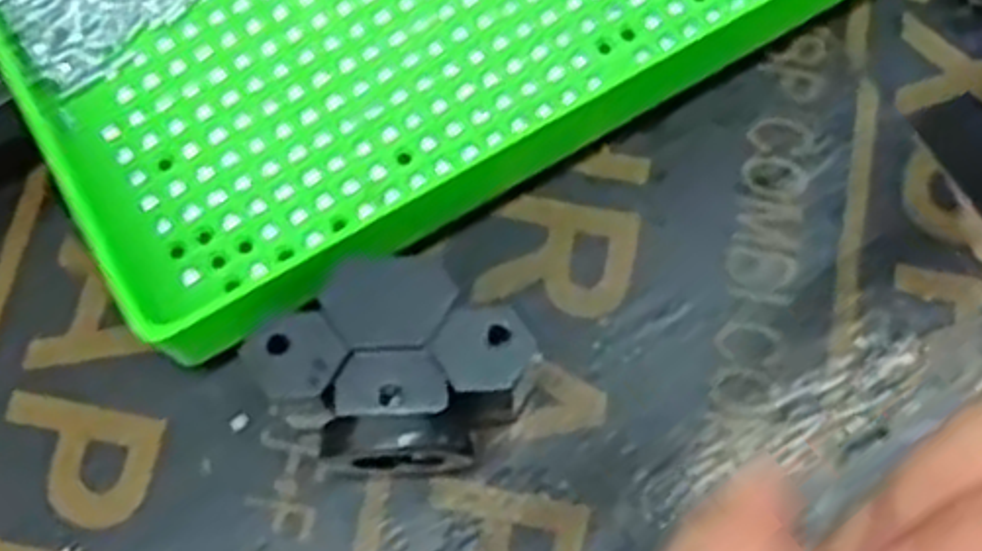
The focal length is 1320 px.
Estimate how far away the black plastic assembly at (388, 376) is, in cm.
28.5
